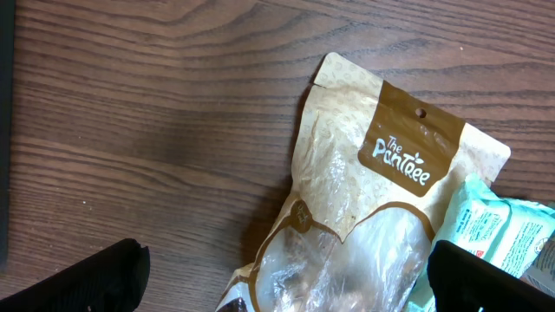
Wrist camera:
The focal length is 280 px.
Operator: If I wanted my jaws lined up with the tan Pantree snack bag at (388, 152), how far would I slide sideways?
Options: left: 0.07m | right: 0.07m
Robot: right: 0.07m
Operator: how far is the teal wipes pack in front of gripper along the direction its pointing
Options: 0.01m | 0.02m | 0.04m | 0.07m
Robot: 0.07m
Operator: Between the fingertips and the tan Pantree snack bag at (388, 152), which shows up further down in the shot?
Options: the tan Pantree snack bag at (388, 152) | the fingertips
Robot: the fingertips
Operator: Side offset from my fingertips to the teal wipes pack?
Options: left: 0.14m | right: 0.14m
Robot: right: 0.14m
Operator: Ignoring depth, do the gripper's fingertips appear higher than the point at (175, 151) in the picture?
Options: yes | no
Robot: no
